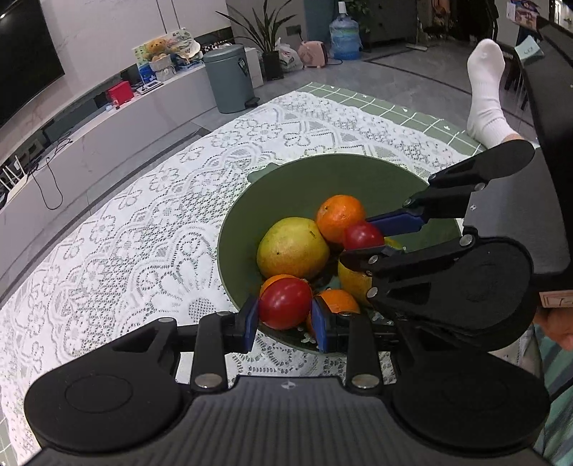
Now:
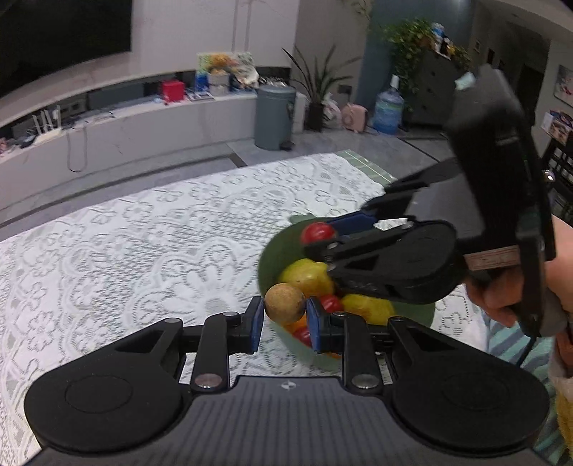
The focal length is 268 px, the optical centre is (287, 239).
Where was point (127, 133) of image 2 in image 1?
[90, 150]
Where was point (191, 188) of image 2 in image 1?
[149, 181]
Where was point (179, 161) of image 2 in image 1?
[150, 156]
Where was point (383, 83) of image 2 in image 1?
[332, 12]
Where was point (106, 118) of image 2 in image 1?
[64, 145]
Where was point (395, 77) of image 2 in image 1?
[341, 3]
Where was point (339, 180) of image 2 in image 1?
[307, 116]
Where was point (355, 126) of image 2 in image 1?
[316, 62]
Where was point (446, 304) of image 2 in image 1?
hidden
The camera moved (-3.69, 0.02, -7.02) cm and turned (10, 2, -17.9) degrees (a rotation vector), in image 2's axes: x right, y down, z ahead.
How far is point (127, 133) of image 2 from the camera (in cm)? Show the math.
In image 1: (90, 150)
Lens distortion: too large to triangulate
Depth by eye: about 129.4 cm
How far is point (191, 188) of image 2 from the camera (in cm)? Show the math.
In image 1: (149, 181)
Lens distortion: too large to triangulate
Depth by eye: about 50.9 cm
